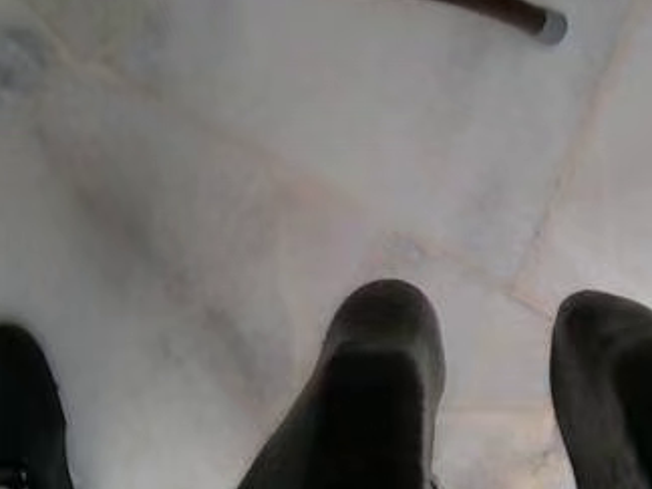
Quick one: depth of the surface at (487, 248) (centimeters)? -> approx. 64.3cm
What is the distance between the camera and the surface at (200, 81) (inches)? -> approx. 26.5in
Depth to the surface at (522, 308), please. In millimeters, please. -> approx. 637mm
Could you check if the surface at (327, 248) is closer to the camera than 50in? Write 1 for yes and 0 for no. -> 1
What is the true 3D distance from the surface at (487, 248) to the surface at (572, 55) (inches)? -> approx. 6.8in
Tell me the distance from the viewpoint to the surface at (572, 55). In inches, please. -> approx. 25.4in
